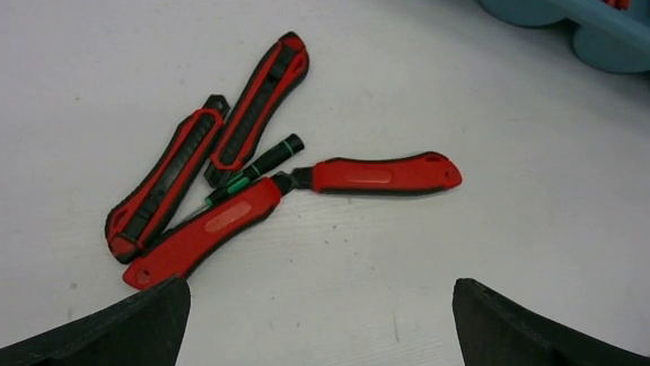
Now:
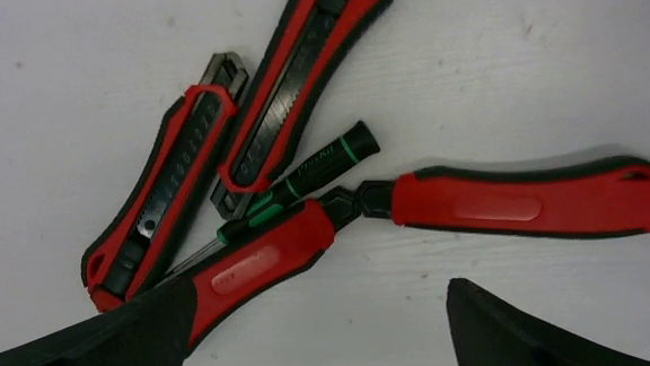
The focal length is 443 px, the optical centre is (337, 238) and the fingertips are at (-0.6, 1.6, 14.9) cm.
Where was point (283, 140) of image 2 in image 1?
[250, 141]
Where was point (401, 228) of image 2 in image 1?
[318, 197]
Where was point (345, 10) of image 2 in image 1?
[283, 77]
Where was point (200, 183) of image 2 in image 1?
[197, 166]
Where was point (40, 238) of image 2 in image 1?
[66, 210]
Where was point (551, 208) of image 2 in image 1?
[396, 176]
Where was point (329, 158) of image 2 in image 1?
[277, 151]
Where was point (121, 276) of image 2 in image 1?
[138, 224]
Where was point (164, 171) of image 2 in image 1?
[175, 157]
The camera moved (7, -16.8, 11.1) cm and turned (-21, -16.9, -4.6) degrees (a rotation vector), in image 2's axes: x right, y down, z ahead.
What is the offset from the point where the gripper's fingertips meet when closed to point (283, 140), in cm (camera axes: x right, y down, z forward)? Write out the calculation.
Same point in image 1: (250, 141)
Lens distortion: small
Corrected for the turn = (250, 141) rotated by (21, 16.9, 4.6) degrees = (397, -54)
Disparity in y = -54 - 140 = -194 px
Pixels from centre = -54 - 238 = -292 px
Depth = (focal length * move down - pixels from centre * move ahead) / disparity = (443 * (-16.8) - (-292) * 11.1) / (-194) = (-7442.4 - (-3241.2)) / (-194) = -4201.2 / (-194) = 21.7 cm
Right of the camera = (x - centre x) * depth / focal length = (283 - 337) * 21.7 / 443 = -2.6 cm
Down from the camera = (y - centre y) * depth / focal length = (140 - 238) * 21.7 / 443 = -4.8 cm
From the fingertips = (right, down, depth) - fingertips = (-2.6, -4.8, 21.7) - (-0.6, 1.6, 14.9) = (-2.0, -6.4, 6.8) cm
Between the fingers? no
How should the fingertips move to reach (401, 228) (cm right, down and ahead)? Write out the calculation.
Same point in image 1: (318, 197)
Lens distortion: small
Corrected for the turn = (318, 197) rotated by (21, 16.9, 4.6) degrees = (469, 17)
Disparity in y = 17 - 228 = -211 px
Pixels from centre = 17 - 238 = -221 px
Depth = (focal length * move down - pixels from centre * move ahead) / disparity = (443 * (-16.8) - (-221) * 11.1) / (-211) = (-7442.4 - (-2453.1)) / (-211) = -4989.3 / (-211) = 23.6 cm
Right of the camera = (x - centre x) * depth / focal length = (401 - 337) * 23.6 / 443 = 3.4 cm
Down from the camera = (y - centre y) * depth / focal length = (228 - 238) * 23.6 / 443 = -0.5 cm
From the fingertips = (right, down, depth) - fingertips = (3.4, -0.5, 23.6) - (-0.6, 1.6, 14.9) = (4.0, -2.1, 8.7) cm
Between the fingers? no
